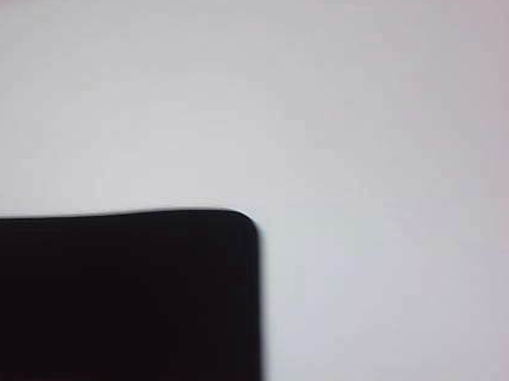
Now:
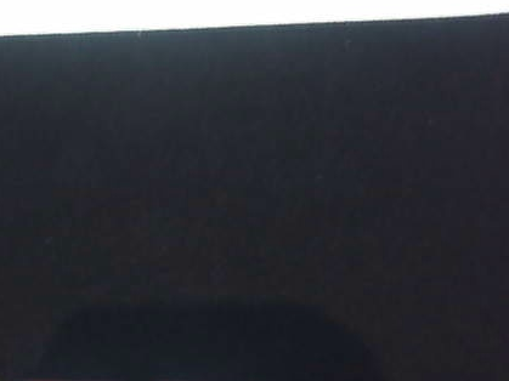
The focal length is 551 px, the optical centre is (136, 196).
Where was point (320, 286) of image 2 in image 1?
out of view
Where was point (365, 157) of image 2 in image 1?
[7, 310]
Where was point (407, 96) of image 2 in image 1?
[47, 268]
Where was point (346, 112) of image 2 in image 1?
[10, 278]
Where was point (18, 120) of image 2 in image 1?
out of view
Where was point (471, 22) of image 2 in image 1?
[104, 216]
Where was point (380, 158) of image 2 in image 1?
[15, 311]
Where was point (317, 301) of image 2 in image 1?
out of view
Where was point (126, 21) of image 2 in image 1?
out of view
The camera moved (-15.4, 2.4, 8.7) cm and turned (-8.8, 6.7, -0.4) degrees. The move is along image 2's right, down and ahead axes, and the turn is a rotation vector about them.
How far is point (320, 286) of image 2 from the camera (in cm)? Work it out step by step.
Match in image 1: out of view, so can't triangulate
Depth by eye ~ 14.4 cm
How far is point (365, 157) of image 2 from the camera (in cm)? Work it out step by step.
Match in image 1: (7, 310)
Lens distortion: small
With the camera's turn undone = (7, 310) rotated by (8.8, -6.7, 0.4) degrees = (-60, 225)
Parallax in x = -60 - 365 = -425 px
Pixels from centre = -60 - 136 = -196 px
Depth = (focal length * move right - pixels from centre * move ahead) / parallax = (551 * (-15.4) - (-196) * 8.7) / (-425) = (-8485.4 - (-1705.2)) / (-425) = -6780.2 / (-425) = 16.0 cm
